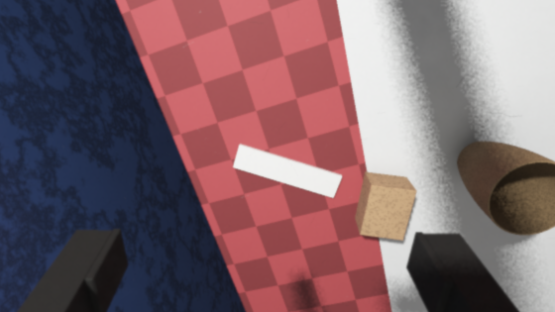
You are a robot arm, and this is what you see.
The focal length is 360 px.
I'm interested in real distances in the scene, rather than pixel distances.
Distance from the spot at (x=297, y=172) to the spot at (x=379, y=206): 10cm
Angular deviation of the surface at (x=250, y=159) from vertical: 90 deg
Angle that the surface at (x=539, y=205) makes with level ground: 87 deg
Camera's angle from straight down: 20 deg
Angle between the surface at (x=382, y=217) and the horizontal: 0 deg
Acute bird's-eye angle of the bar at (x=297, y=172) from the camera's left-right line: 17 deg
